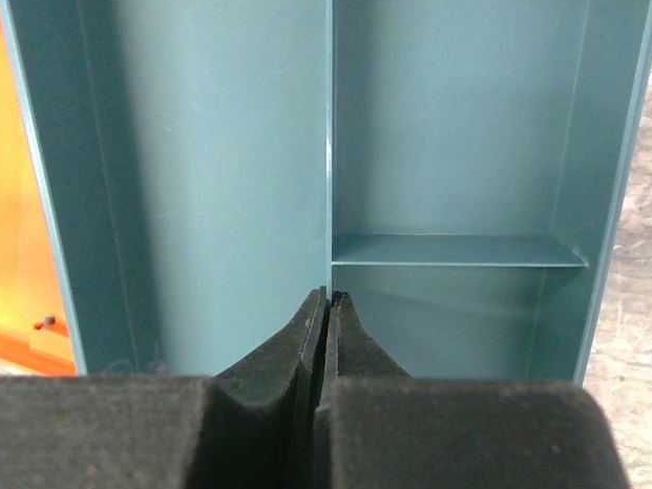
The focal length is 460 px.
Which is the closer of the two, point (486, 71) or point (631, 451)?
point (486, 71)

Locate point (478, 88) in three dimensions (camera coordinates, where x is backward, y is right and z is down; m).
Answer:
(-0.137, 0.047, -0.048)

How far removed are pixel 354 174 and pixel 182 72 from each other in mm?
61

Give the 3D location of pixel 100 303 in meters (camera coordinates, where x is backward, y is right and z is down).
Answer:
(-0.146, -0.071, 0.019)

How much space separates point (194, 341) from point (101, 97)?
0.088 metres

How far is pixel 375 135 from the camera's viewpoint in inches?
5.66

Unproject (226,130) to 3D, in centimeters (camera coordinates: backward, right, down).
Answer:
(-14.5, -3.1, -3.6)

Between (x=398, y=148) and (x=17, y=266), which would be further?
(x=17, y=266)

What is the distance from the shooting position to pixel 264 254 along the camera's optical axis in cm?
15.7

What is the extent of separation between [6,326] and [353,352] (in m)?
0.326

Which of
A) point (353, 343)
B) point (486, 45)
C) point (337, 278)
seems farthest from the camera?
point (337, 278)

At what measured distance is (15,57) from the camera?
0.113 meters

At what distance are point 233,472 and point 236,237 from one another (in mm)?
118

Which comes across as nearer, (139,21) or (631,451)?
(139,21)

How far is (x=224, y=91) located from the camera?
0.464 feet

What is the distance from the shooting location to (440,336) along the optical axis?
0.163m

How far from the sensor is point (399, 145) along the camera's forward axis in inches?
5.67

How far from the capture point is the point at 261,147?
0.145 m

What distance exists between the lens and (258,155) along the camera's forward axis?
14.6 cm

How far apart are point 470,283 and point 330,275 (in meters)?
0.056

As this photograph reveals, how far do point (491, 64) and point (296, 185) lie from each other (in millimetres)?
71

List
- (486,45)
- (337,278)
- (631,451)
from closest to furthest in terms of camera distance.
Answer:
(486,45)
(337,278)
(631,451)

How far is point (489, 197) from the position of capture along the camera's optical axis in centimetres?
14.6
